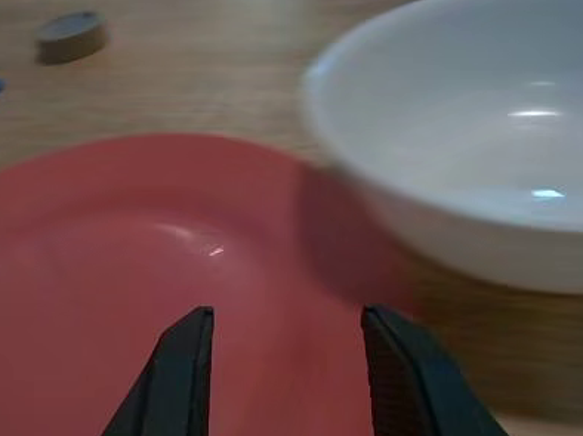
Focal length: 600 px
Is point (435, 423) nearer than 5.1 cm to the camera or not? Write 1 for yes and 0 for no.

0

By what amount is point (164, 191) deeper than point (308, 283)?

Approx. 4.7 cm

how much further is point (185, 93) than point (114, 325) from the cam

Approx. 14.1 cm

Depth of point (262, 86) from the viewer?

Approx. 32.9 cm

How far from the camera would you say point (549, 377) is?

Approx. 16.8 cm

